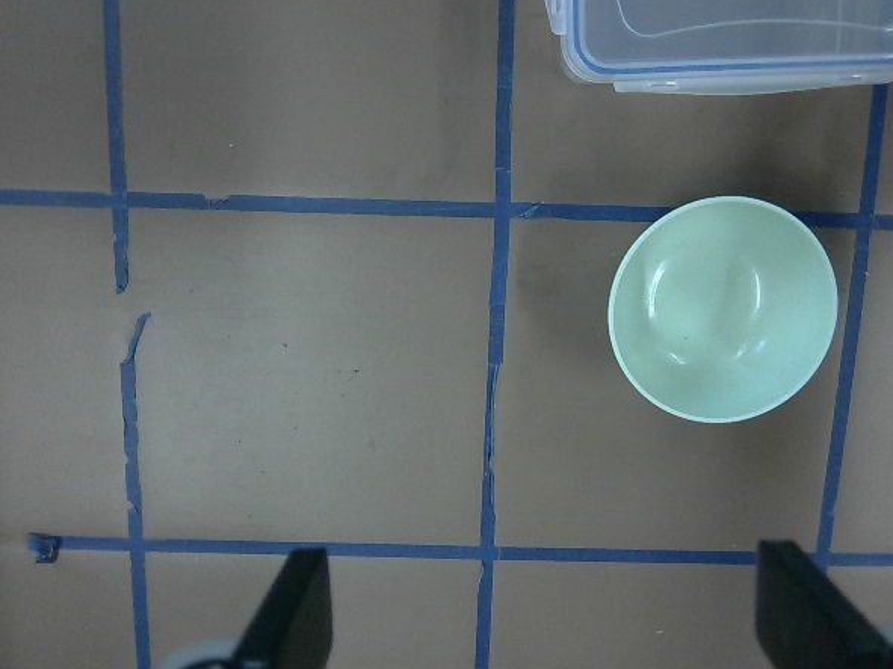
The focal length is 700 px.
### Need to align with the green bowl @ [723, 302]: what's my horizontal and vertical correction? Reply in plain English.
That's 143 millimetres to the right and 26 millimetres up.

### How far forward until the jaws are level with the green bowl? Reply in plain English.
308 millimetres ahead.

